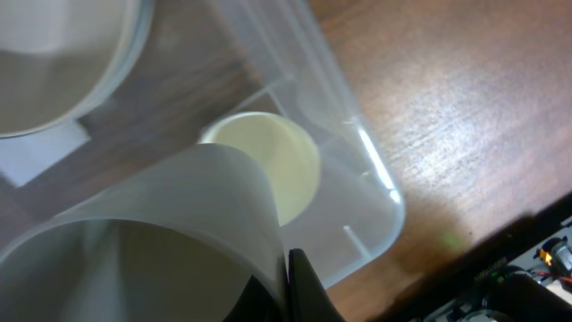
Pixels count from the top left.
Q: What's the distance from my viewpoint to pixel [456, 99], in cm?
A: That's 28.8 centimetres.
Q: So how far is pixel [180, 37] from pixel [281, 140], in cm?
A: Roughly 11.8 centimetres in a straight line.
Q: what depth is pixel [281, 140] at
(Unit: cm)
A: About 26.5 centimetres from the camera.
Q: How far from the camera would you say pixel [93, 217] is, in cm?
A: About 11.5 centimetres from the camera.
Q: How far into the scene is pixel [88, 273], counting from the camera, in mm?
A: Around 108 millimetres.
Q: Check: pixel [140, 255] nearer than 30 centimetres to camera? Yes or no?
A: Yes.
